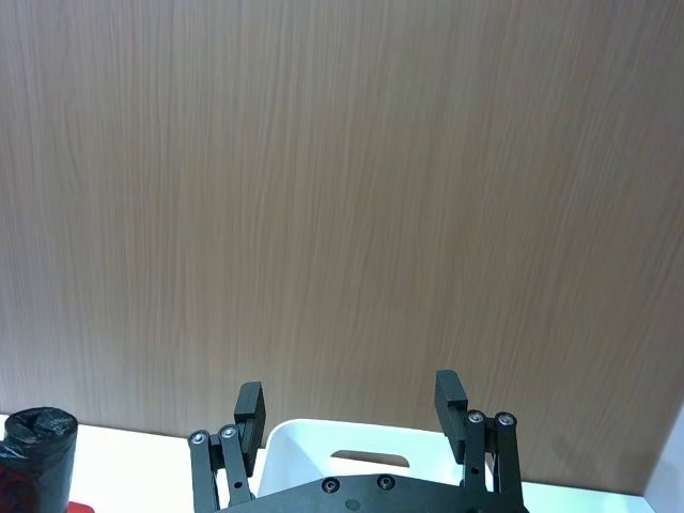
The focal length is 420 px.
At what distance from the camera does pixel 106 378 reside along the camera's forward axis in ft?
1.611

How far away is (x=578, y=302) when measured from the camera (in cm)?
43.1

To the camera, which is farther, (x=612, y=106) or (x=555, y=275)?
(x=555, y=275)

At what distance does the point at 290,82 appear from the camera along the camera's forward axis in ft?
1.250

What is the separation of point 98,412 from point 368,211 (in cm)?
40.7

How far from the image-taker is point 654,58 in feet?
1.175

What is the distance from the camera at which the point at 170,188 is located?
1.369 ft

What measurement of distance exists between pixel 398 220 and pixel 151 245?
25.6 cm

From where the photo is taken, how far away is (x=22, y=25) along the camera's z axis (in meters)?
0.379

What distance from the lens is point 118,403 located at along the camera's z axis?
0.501m

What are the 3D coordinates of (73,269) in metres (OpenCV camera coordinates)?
(-0.288, 0.014, 0.450)

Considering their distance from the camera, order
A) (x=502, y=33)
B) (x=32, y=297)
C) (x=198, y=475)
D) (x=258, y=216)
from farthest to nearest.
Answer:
(x=32, y=297)
(x=258, y=216)
(x=502, y=33)
(x=198, y=475)

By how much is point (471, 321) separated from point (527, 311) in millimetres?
58

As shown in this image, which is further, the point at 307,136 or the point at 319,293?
the point at 319,293

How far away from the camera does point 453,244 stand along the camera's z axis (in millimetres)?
419

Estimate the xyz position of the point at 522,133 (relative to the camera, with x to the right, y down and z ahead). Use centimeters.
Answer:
(16.6, -11.3, 38.3)

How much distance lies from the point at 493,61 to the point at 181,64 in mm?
280

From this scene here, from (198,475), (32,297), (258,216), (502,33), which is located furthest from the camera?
(32,297)

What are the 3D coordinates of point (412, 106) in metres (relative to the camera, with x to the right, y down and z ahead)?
(0.065, -0.137, 0.382)

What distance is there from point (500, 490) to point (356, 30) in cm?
36.3

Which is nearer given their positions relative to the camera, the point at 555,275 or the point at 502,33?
the point at 502,33

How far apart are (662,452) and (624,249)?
259 mm

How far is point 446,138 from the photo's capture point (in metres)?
0.388
